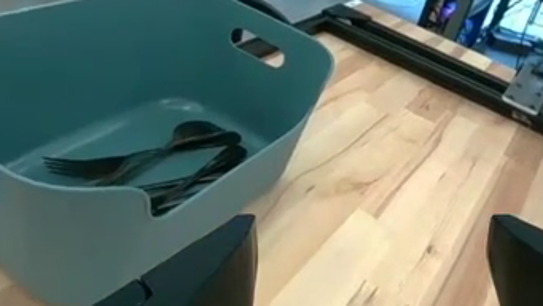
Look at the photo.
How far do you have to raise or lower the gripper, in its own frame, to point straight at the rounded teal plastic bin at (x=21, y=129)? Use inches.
2.5 inches down.
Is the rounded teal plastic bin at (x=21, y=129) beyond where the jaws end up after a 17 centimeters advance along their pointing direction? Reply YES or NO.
YES.
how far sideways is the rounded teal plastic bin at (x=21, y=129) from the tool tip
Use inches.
9.4 inches to the left.
